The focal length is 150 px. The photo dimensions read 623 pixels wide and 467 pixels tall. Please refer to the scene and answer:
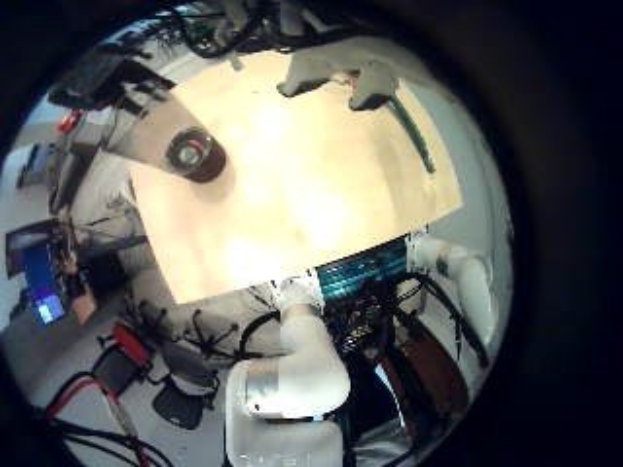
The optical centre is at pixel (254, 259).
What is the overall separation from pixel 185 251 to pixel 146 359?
1.417 meters

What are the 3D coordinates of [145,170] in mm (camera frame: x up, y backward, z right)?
(290, -357, -355)

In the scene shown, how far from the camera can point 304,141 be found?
0.277 metres

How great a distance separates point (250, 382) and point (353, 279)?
39.9 cm

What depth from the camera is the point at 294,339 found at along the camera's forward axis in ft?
0.707

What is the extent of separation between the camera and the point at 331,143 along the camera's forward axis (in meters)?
0.266

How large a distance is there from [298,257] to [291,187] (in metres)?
0.170

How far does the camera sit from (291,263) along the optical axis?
1.176 feet

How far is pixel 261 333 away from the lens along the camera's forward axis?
130.2cm

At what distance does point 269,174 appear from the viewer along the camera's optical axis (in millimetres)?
313

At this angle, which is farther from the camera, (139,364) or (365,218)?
(139,364)

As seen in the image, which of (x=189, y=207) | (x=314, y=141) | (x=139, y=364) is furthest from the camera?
(x=139, y=364)

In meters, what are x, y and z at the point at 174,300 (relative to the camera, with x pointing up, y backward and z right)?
(-0.437, -1.370, -0.826)

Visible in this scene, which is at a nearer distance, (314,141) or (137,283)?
(314,141)

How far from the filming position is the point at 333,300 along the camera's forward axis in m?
0.426

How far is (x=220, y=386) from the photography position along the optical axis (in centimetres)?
115.2

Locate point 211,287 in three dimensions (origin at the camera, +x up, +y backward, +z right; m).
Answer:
(-0.083, -0.413, -0.124)

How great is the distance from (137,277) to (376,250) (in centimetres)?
201.7

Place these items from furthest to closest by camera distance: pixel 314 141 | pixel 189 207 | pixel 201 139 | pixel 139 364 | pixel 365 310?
pixel 139 364 → pixel 365 310 → pixel 189 207 → pixel 314 141 → pixel 201 139

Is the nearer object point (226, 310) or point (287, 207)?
point (287, 207)

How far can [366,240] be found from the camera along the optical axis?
309 millimetres

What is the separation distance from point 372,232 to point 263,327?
123.0cm

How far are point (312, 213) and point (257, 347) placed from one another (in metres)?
1.453
